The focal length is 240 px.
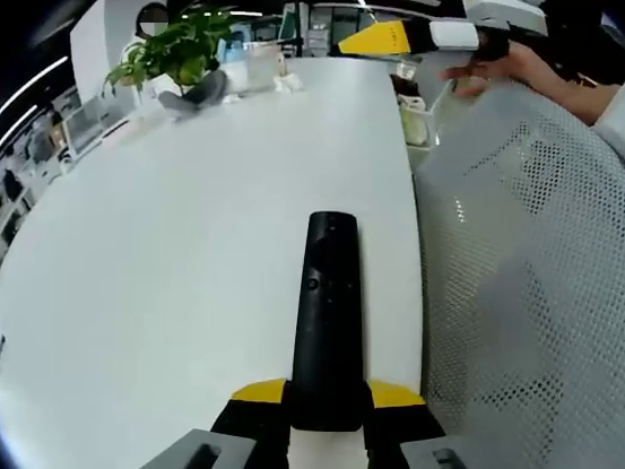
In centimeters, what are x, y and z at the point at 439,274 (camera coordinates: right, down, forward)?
(10.1, 3.0, 17.0)

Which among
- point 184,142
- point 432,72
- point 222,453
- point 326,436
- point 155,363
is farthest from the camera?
point 432,72

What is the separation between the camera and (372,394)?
8.1 centimetres

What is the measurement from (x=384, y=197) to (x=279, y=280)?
125mm

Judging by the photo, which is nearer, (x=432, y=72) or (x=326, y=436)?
(x=326, y=436)

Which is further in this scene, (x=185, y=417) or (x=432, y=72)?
(x=432, y=72)

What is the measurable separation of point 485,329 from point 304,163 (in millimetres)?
233

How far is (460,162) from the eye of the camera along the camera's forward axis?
176mm

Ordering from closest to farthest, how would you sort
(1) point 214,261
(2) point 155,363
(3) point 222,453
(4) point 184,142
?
(3) point 222,453 → (2) point 155,363 → (1) point 214,261 → (4) point 184,142

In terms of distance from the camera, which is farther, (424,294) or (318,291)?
(424,294)

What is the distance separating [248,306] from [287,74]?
0.573 m

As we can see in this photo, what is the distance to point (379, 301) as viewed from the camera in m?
0.146

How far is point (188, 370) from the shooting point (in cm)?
11.8

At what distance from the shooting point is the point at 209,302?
15.0cm

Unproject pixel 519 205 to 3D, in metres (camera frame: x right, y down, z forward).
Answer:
(0.133, -0.024, 0.112)

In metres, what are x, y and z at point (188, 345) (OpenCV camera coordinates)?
(-0.083, 0.070, 0.129)

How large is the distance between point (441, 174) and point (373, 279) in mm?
130

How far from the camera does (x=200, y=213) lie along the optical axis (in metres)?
0.213

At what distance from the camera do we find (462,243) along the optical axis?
0.157m

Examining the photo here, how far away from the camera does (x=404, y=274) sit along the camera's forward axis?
0.523ft

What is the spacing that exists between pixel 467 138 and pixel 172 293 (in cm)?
27.6

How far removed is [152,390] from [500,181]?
0.281 metres

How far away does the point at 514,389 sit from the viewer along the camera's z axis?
7.2cm
